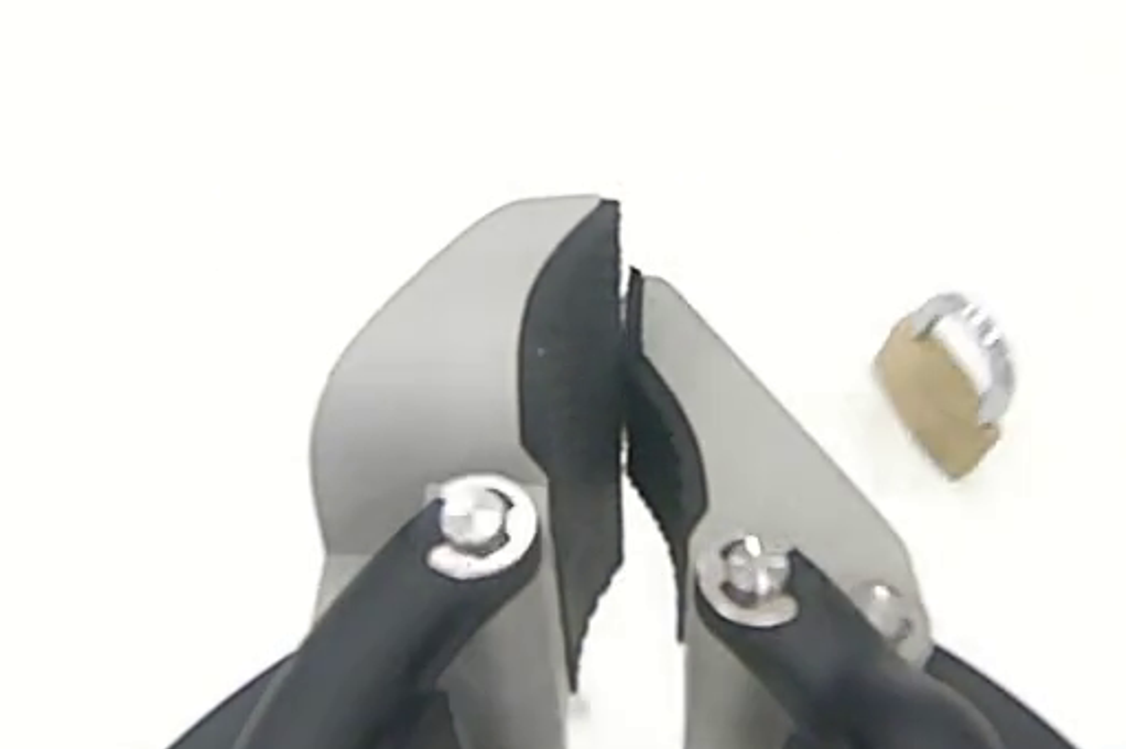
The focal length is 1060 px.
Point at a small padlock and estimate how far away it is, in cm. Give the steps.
Pixel: (946, 393)
Edge pixels: (908, 315), (997, 439)
Apparent size = sqrt((997 - 908)^2 + (439 - 315)^2) = 153 px
Physical size ≈ 4.2 cm
Depth = focal length * physical size / apparent size = 1060 * 4.2 / 153 = 29.1 cm
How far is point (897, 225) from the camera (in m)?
0.367
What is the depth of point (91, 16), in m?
0.389
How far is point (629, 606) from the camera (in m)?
0.294
